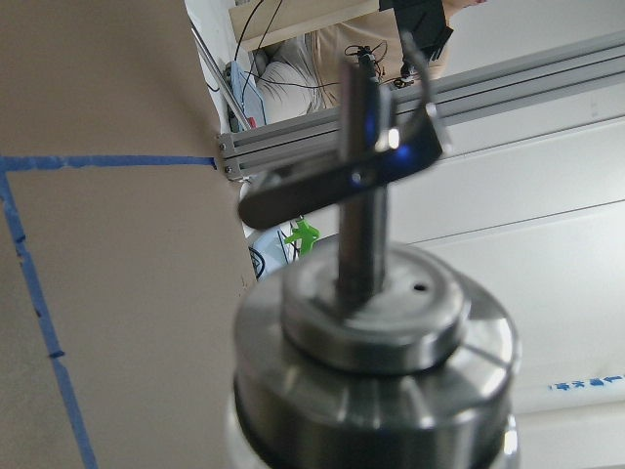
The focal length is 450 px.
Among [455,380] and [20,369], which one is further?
[20,369]

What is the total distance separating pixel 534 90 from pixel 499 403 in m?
0.53

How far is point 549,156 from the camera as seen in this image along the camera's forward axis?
2.37 metres

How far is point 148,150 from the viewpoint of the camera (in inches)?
18.28

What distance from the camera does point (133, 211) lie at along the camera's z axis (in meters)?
0.41

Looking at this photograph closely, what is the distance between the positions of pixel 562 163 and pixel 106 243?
2.51m

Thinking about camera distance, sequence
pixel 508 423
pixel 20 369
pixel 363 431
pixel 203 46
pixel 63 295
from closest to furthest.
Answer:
pixel 363 431, pixel 508 423, pixel 20 369, pixel 63 295, pixel 203 46

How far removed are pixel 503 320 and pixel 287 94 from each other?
1428 mm

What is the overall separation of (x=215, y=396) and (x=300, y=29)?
1.07 m

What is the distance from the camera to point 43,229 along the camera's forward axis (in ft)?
1.01

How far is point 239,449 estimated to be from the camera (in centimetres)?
15.1

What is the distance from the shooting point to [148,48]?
51.3 cm

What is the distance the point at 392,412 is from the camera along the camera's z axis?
0.13m

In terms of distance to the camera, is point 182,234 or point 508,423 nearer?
point 508,423

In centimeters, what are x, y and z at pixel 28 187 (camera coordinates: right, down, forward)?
(-19.1, -3.1, 30.1)

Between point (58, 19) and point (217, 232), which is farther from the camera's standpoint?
point (217, 232)

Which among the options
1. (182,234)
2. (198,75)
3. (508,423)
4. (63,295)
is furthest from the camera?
(198,75)

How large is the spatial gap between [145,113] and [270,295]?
37.6cm

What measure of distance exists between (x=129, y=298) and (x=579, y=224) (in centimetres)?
255.2

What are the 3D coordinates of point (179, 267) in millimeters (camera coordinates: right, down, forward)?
(-141, 36, 474)

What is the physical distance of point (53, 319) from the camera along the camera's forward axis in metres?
0.30

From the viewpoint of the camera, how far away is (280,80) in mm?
1511

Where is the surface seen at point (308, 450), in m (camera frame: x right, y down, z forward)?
(-0.002, 0.063, 0.131)
